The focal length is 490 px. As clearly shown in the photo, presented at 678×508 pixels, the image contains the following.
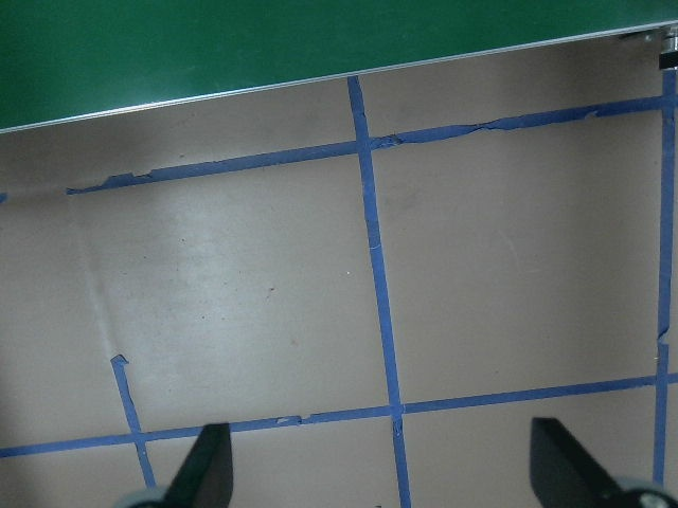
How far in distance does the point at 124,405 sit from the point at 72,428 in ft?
0.195

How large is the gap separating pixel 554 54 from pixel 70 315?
46.3 cm

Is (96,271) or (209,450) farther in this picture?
(96,271)

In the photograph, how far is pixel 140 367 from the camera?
0.452 metres

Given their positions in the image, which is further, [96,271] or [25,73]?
[96,271]

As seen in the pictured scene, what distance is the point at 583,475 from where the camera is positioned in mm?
113

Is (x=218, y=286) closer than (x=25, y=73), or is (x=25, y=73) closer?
(x=25, y=73)

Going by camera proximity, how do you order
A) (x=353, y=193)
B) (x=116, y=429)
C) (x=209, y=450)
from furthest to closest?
(x=116, y=429) > (x=353, y=193) > (x=209, y=450)

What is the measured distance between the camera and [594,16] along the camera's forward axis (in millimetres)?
302

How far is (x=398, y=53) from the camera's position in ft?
1.014

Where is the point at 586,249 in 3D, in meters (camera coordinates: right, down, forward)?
(0.205, -0.003, 0.413)

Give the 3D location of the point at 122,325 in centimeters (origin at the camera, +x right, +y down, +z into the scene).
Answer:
(-19.9, 6.5, 44.1)

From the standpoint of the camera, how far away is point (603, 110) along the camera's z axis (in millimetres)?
385

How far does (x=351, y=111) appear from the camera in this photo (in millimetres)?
390

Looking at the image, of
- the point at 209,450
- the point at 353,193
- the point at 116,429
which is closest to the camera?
the point at 209,450

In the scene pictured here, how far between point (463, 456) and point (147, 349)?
12.28 inches

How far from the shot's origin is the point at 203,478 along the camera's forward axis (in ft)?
0.385

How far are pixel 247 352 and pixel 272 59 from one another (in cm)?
25.6

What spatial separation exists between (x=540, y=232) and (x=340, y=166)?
17.6 centimetres

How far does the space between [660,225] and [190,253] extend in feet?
1.303

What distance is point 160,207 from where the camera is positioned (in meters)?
0.414

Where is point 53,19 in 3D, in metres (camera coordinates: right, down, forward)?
(-0.186, -0.151, 0.313)

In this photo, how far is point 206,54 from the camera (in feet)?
1.029
